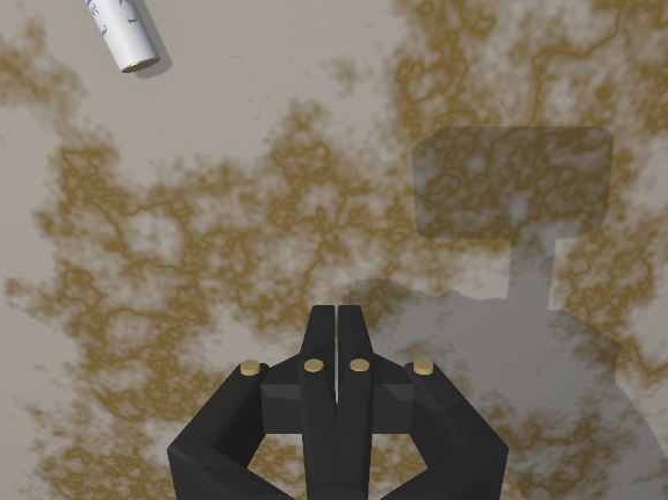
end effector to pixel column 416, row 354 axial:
53 mm
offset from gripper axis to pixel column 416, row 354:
39 mm right; 44 mm down
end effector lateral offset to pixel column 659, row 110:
123 mm right
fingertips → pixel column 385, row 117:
82 mm
